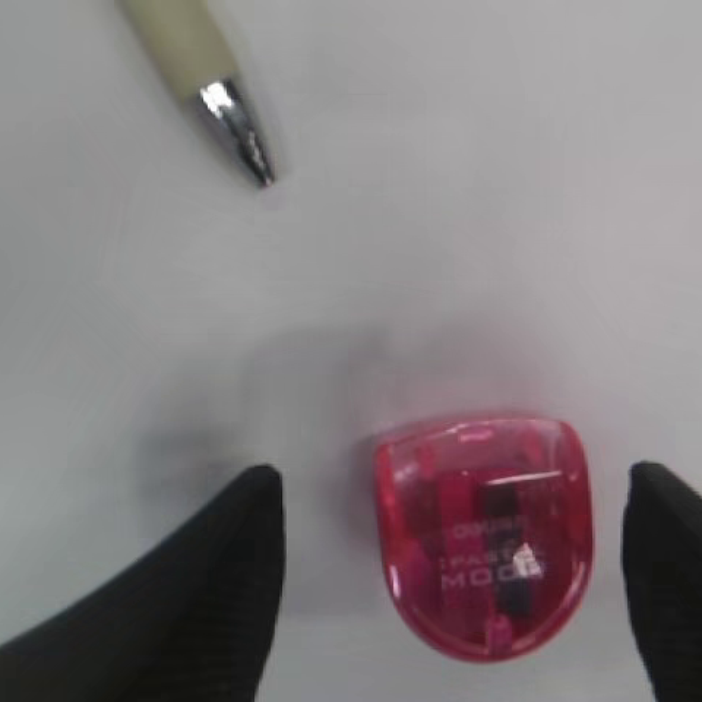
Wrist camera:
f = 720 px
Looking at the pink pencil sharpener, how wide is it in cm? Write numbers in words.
Three centimetres.
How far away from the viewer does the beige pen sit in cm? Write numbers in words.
Ten centimetres.
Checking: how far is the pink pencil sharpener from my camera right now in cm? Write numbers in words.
Twelve centimetres.
